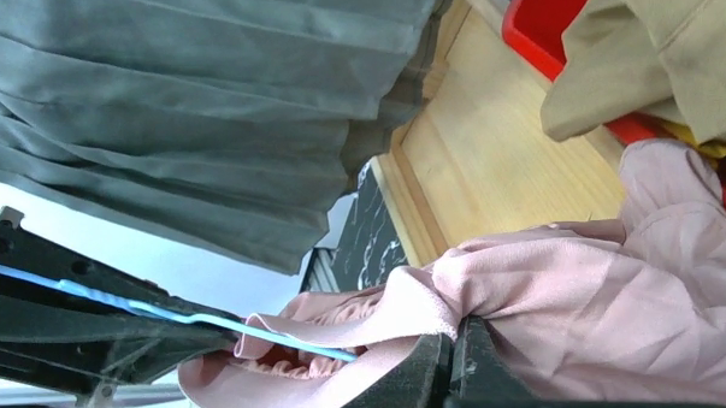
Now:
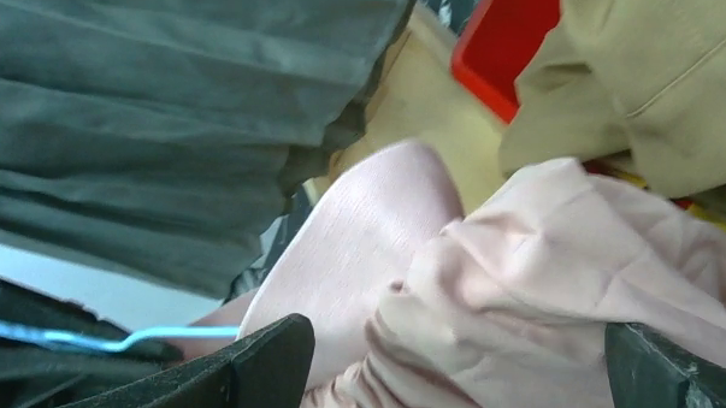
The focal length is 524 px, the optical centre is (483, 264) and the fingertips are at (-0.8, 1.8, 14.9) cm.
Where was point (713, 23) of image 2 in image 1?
out of view
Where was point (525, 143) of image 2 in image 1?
[569, 99]
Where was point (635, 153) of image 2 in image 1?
[675, 93]
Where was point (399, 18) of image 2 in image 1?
out of view
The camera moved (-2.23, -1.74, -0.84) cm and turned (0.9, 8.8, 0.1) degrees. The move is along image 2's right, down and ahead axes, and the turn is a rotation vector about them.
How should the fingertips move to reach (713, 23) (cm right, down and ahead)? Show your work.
In image 1: out of view, so can't triangulate
Depth by eye ≈ 16.2 cm
Right of the camera = (x − centre x) × depth / focal length = (713 − 483) × 16.2 / 524 = 7.1 cm
Down from the camera = (y − centre y) × depth / focal length = (23 − 264) × 16.2 / 524 = -7.5 cm
Offset = (right, down, depth) − fingertips = (7.1, -7.5, 16.2) − (-0.8, 1.8, 14.9) = (7.9, -9.3, 1.3) cm
Between the fingers? no
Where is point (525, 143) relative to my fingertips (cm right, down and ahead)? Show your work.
In image 1: (569, 99)
Lens distortion: small
With the camera's turn undone = (569, 99) rotated by (-0.9, -8.8, -0.1) degrees = (487, 110)
Shift in x = 487 − 525 = -38 px
Pixels from centre = 487 − 483 = 4 px
Depth = (focal length × move right − pixels from centre × move ahead) / shift = (524 × (-2.23) − 4 × (-0.84)) / (-38) = (-1168.52 − (-3.36)) / (-38) = -1165.16 / (-38) = 30.7 cm
Right of the camera = (x − centre x) × depth / focal length = (525 − 483) × 30.7 / 524 = 2.5 cm
Down from the camera = (y − centre y) × depth / focal length = (143 − 264) × 30.7 / 524 = -7.1 cm
Offset = (right, down, depth) − fingertips = (2.5, -7.1, 30.7) − (-0.8, 1.8, 14.9) = (3.3, -8.9, 15.8) cm
Between the fingers? no
